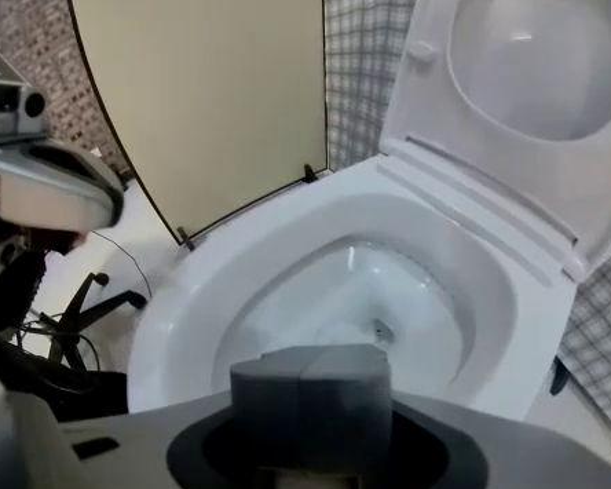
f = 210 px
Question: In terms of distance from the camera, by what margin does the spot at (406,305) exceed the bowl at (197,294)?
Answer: The spot at (406,305) is farther by 14.6 centimeters.

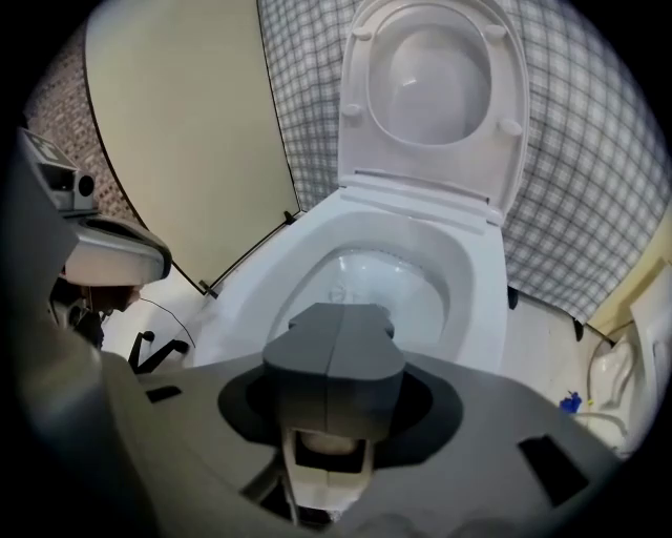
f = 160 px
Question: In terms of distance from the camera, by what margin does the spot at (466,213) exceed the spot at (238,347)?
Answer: The spot at (466,213) is farther by 8.1 centimeters.

